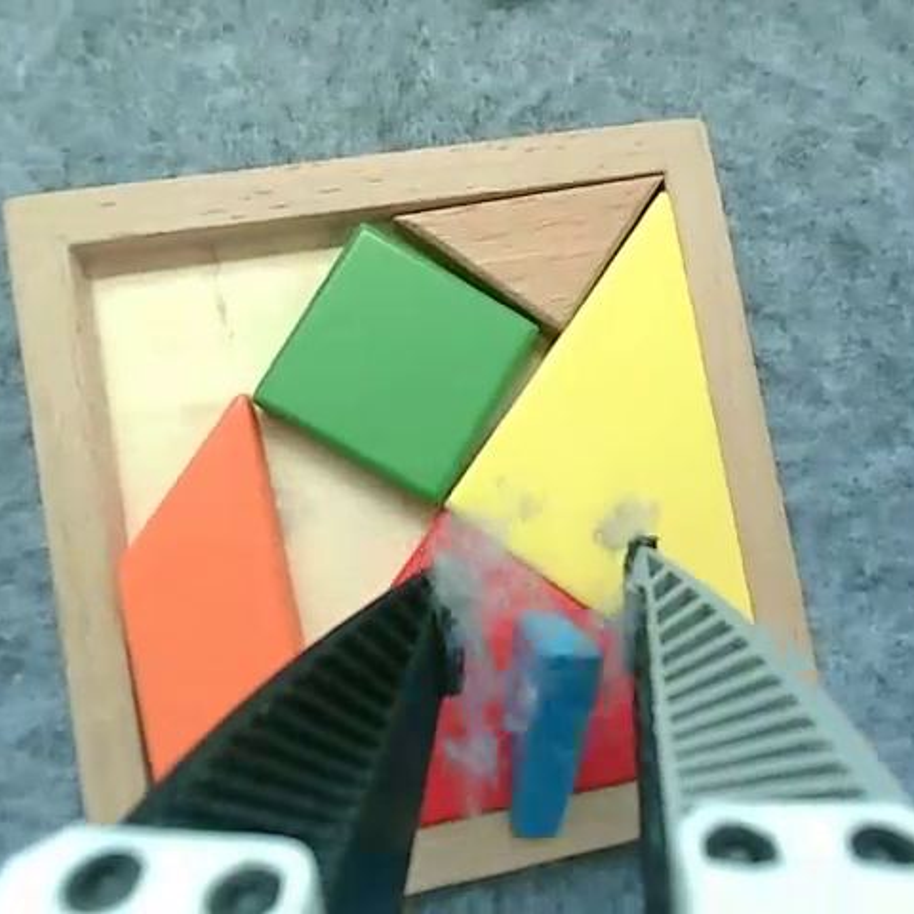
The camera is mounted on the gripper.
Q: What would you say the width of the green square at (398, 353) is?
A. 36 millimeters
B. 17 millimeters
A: A
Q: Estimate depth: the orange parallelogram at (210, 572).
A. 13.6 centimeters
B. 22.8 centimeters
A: A
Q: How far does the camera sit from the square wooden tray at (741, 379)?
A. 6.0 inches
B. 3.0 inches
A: A
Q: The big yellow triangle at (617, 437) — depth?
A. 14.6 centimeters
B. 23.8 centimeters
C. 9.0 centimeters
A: A
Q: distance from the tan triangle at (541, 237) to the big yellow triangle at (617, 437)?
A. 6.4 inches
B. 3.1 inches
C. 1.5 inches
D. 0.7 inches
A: C
